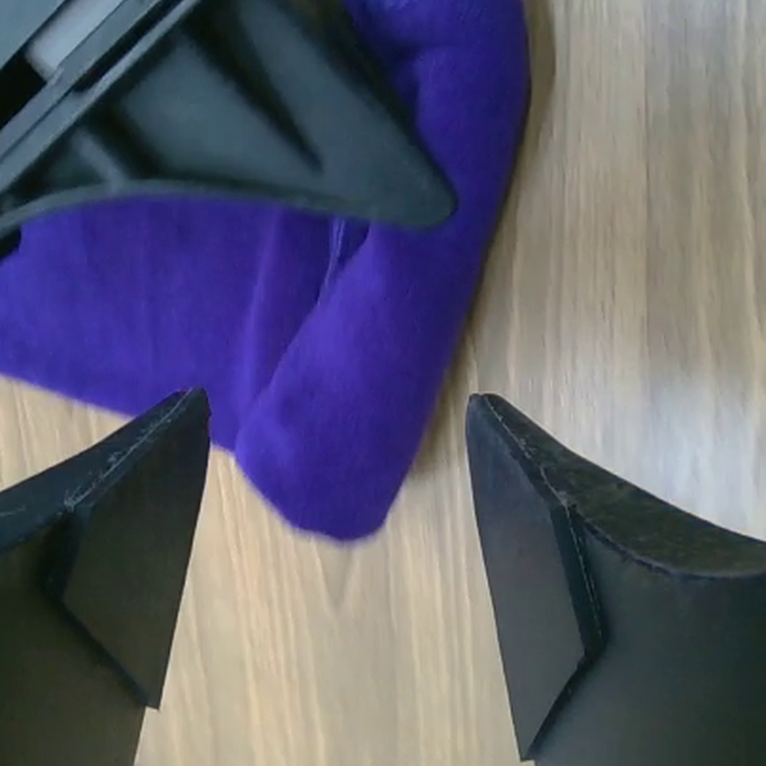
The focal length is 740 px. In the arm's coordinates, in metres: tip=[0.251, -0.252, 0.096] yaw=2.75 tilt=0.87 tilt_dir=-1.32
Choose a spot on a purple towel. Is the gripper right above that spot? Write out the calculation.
Purple towel: pixel (314, 326)
Spot straight below the gripper: (508, 328)
Offset right in the picture ~ -0.048 m
Offset up in the picture ~ -0.001 m
Picture right, in the arm's axes = (cos(yaw), sin(yaw)) = (cos(2.75), sin(2.75)) = (-0.924, 0.382)
Picture up, in the arm's axes = (-sin(yaw), cos(yaw)) = (-0.382, -0.924)
Move = offset right * picture right + offset up * picture up = -0.048 * (-0.924, 0.382) + (-0.001) * (-0.382, -0.924) = (0.045, -0.017) m
Target = tip + move = (0.251, -0.252) + (0.045, -0.017) = (0.296, -0.269) m
Distance to move = sqrt(0.045**2 + (-0.017)**2) = 0.048 m
Lined up (within 0.02 m)? 0.048 >= 0.02, so no
